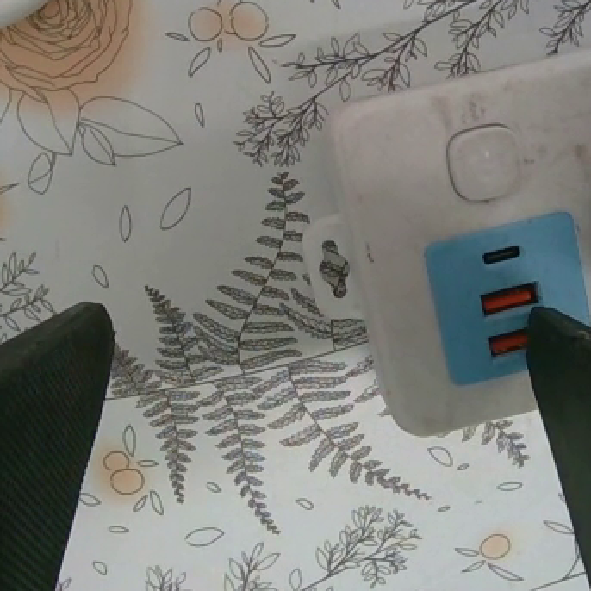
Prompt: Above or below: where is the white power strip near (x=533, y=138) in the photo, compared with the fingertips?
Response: Above

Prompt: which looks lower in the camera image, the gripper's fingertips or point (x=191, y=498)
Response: Point (x=191, y=498)

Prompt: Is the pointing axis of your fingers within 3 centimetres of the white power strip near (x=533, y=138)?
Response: No

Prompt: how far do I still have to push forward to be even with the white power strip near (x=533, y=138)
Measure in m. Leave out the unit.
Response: 0.027

